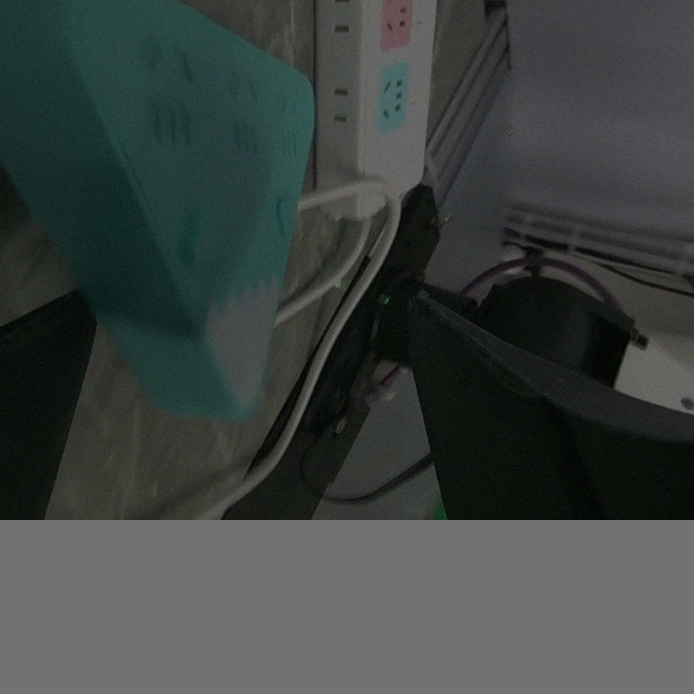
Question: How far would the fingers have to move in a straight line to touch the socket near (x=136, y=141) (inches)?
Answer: 2.4

